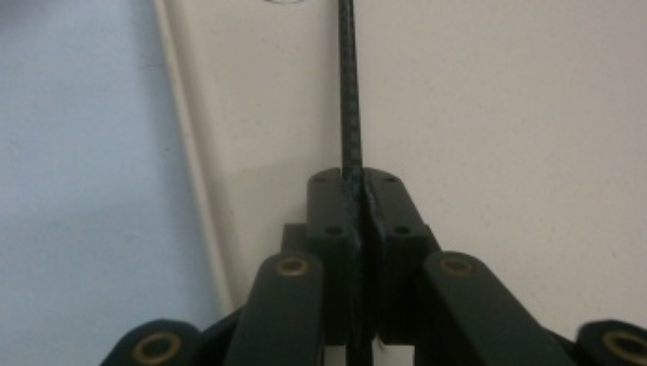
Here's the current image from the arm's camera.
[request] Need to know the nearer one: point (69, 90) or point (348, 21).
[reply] Point (69, 90)
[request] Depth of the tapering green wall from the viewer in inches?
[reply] I can't tell, because I don't see any tapering green wall.
